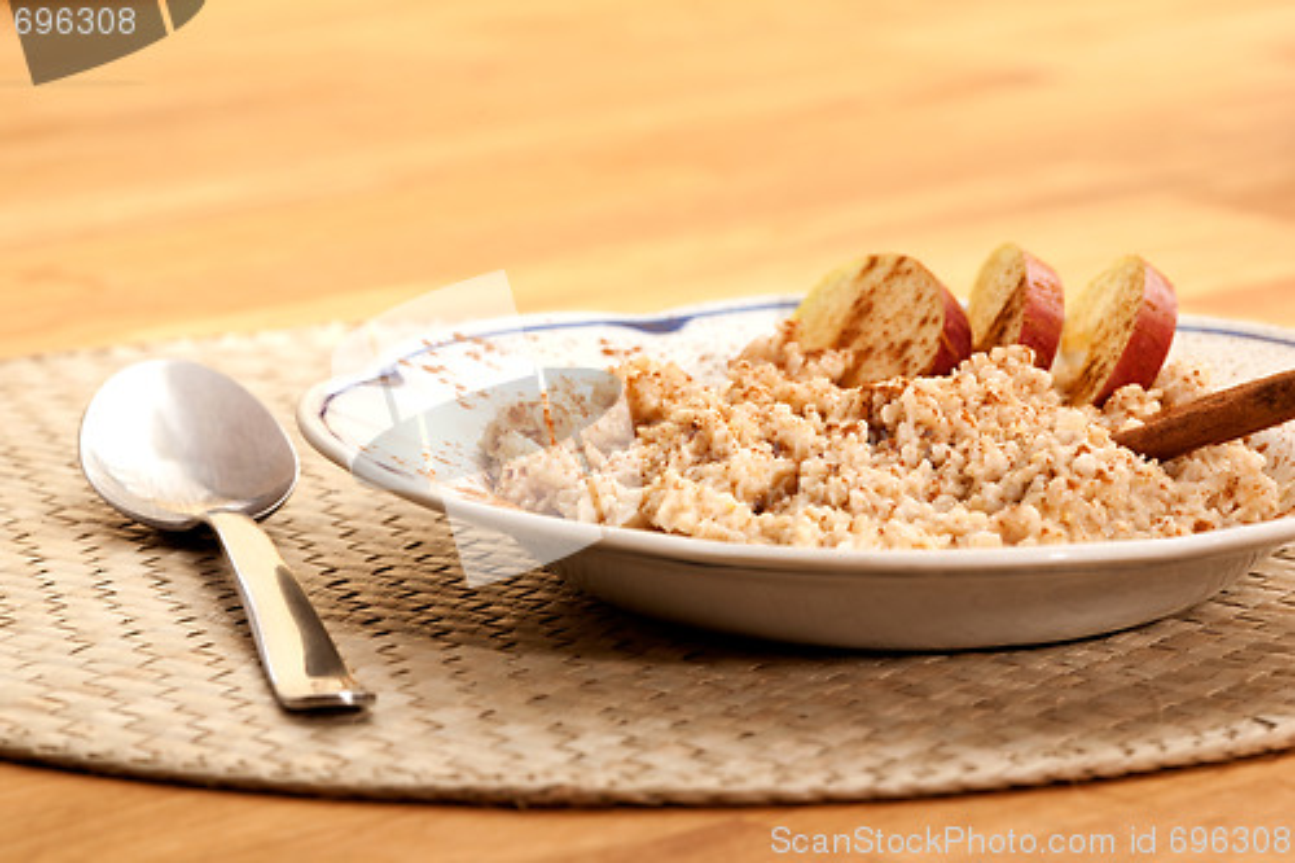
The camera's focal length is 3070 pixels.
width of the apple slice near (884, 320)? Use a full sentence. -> A gripper closing on the apple slice near (884, 320) needs an opening of about 4 cm.
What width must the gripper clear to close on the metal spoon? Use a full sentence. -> The physical width of the metal spoon comes out to 3 cm.
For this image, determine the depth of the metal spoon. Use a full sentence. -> The camera sees the metal spoon at a depth of 69 cm.
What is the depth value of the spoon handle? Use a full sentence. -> From the lens, the spoon handle is about 61 cm away.
